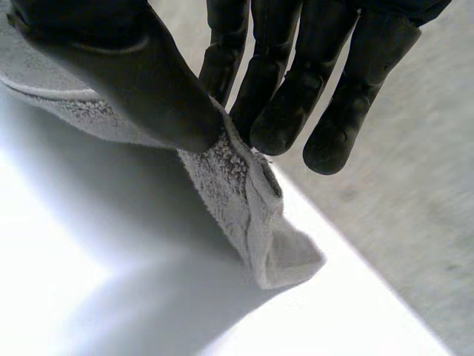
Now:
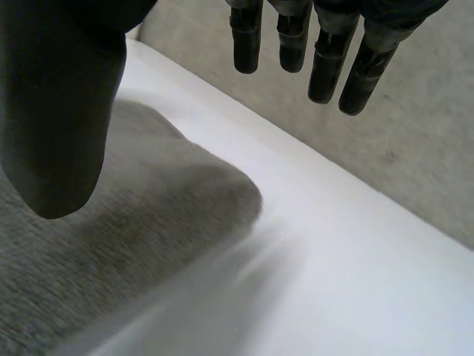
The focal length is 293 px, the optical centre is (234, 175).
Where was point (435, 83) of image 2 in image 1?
[405, 128]
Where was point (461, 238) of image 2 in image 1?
[399, 291]
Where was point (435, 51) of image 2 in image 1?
[411, 95]
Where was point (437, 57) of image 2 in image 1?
[412, 102]
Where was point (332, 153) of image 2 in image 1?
[295, 177]
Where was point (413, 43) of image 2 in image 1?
[392, 82]
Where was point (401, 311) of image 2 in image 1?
out of view
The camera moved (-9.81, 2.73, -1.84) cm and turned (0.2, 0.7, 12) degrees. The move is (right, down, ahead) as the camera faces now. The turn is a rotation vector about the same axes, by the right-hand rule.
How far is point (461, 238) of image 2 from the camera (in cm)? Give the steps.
In image 1: (399, 291)
Lens distortion: small
Corrected for the turn = (399, 291) rotated by (-0.2, -0.7, -12) degrees = (415, 255)
Disparity in x = 415 − 461 = -46 px
Pixels from centre = 415 − 234 = 181 px
Depth = (focal length × move right − pixels from centre × move ahead) / disparity = (293 × (-9.81) − 181 × (-1.84)) / (-46) = (-2874.33 − (-333.04)) / (-46) = -2541.29 / (-46) = 55.2 cm
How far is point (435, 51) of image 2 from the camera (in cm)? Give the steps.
In image 1: (411, 95)
Lens distortion: small
Corrected for the turn = (411, 95) rotated by (-0.2, -0.7, -12) degrees = (386, 62)
Disparity in x = 386 − 435 = -49 px
Pixels from centre = 386 − 234 = 152 px
Depth = (focal length × move right − pixels from centre × move ahead) / disparity = (293 × (-9.81) − 152 × (-1.84)) / (-49) = (-2874.33 − (-279.68)) / (-49) = -2594.65 / (-49) = 53.0 cm
